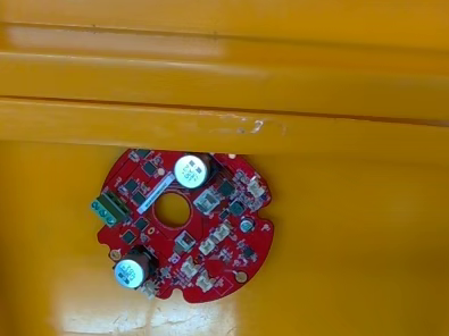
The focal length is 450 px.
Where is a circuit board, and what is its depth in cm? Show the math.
Position in the image: (224, 237)
Opposite edges: (104, 222), (273, 232)
Size in the image = √((273 - 104)² + (232 - 222)²) = 169 px
Physical size ≈ 8.6 cm
Depth = focal length · physical size / size in the image = 450 · 8.6 / 169 = 22.9 cm
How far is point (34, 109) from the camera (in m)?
0.153
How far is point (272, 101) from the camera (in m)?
0.151
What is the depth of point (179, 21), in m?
0.200
